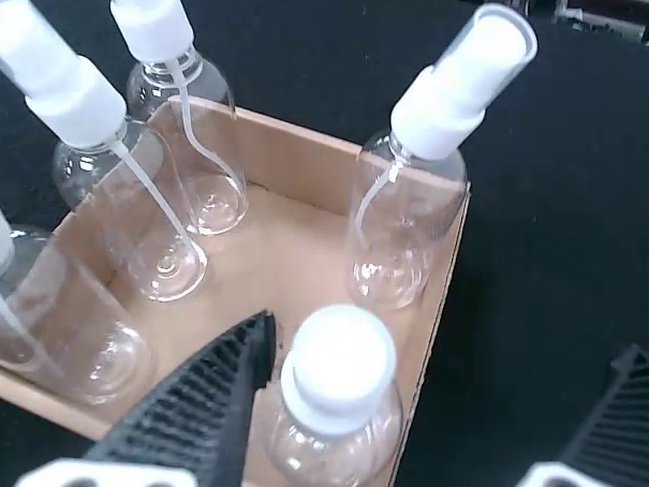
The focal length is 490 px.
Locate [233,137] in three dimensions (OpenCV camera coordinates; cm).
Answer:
(-4.1, -4.7, 21.7)

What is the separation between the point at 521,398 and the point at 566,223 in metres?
0.094

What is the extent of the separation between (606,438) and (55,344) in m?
0.154

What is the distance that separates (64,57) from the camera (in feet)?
0.446

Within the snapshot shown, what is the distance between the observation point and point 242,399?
9.7 cm

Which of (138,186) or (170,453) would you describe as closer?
(170,453)

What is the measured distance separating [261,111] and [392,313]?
14.0cm

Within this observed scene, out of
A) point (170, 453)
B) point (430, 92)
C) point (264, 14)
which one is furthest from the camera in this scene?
point (264, 14)

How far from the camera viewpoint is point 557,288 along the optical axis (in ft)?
0.778

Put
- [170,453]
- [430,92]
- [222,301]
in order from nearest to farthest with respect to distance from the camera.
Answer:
[170,453]
[430,92]
[222,301]

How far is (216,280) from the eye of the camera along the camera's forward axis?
238mm

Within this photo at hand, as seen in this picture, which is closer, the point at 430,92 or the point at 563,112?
the point at 430,92

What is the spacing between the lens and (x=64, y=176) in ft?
0.532

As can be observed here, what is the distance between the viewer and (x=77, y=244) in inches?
8.43

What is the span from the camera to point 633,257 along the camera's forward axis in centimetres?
24.4

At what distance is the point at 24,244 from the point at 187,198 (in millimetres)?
86

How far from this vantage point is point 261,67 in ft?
0.973

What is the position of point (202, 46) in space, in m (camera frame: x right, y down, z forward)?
(-0.076, -0.122, 0.302)

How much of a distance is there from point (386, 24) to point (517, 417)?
0.795ft

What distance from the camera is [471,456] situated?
0.205 meters

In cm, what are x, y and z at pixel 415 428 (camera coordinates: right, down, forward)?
(3.9, 7.9, 20.9)

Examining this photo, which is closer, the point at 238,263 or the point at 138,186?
the point at 138,186
